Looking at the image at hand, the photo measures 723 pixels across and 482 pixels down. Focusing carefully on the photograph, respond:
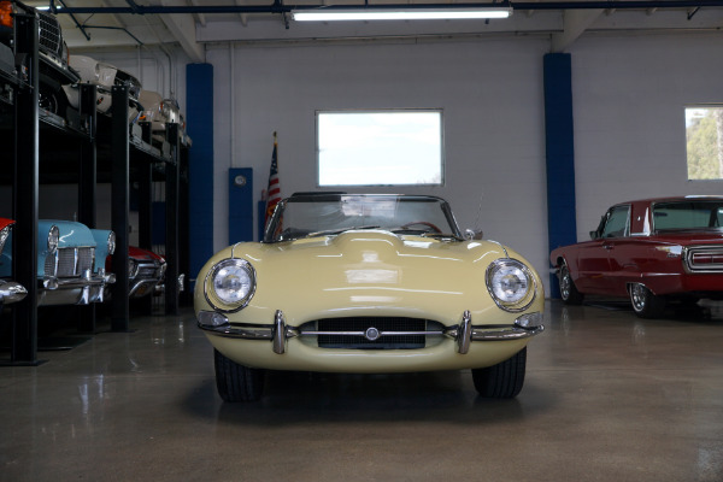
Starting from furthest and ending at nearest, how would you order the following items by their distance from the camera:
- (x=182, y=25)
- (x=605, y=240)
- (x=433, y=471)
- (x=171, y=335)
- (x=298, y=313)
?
1. (x=182, y=25)
2. (x=605, y=240)
3. (x=171, y=335)
4. (x=298, y=313)
5. (x=433, y=471)

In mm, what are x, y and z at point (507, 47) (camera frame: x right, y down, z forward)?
(2642, -3490, 11070)

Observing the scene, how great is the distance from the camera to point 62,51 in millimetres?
5102

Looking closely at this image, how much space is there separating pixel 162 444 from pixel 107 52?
10662 millimetres

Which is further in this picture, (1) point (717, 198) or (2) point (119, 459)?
(1) point (717, 198)

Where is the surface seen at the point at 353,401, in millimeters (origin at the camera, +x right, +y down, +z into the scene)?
(-37, 770, 2936)

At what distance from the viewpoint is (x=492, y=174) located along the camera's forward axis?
431 inches

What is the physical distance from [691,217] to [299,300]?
674 cm

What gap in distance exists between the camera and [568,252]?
8602 mm

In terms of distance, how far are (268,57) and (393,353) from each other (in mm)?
9545

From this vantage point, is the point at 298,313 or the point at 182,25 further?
the point at 182,25

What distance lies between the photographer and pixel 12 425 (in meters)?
2.57

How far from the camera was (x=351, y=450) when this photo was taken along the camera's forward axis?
7.25 ft

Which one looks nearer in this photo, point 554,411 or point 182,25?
point 554,411

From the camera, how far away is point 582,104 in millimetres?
11047

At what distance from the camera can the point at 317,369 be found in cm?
254

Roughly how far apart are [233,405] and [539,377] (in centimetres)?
175

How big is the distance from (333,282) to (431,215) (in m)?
1.55

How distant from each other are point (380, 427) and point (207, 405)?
90 centimetres

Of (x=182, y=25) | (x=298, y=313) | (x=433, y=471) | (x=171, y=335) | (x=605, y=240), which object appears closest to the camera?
(x=433, y=471)

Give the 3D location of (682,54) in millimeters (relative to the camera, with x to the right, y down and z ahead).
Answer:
(5815, -3371, 11109)

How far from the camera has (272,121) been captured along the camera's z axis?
36.2ft

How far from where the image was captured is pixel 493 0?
29.6ft
